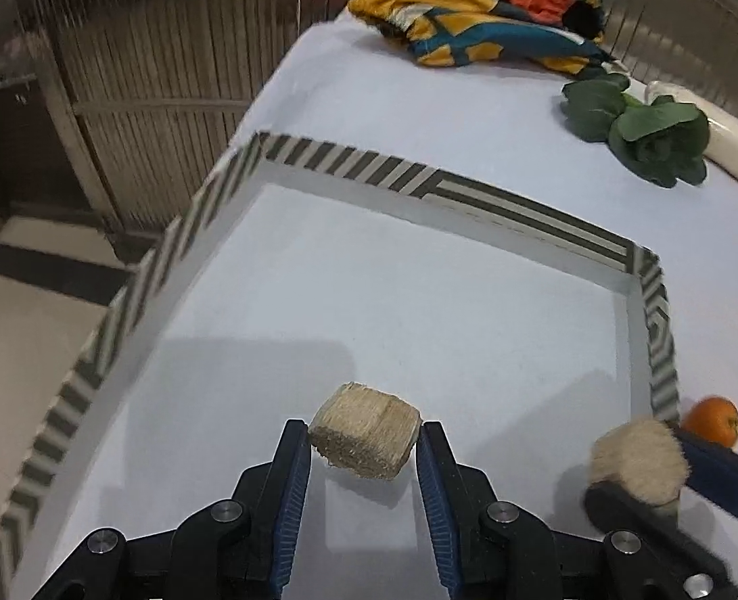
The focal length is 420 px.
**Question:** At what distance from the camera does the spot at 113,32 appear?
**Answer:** 56.5 cm

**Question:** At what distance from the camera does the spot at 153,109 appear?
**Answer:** 72.0 cm

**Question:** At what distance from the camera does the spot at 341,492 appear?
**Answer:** 14.0 cm

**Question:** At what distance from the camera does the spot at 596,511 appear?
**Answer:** 10.1 cm

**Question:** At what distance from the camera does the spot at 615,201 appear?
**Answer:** 26.1 cm

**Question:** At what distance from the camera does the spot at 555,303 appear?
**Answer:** 19.9 cm

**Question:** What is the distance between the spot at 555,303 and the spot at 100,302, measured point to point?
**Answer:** 126.2 cm

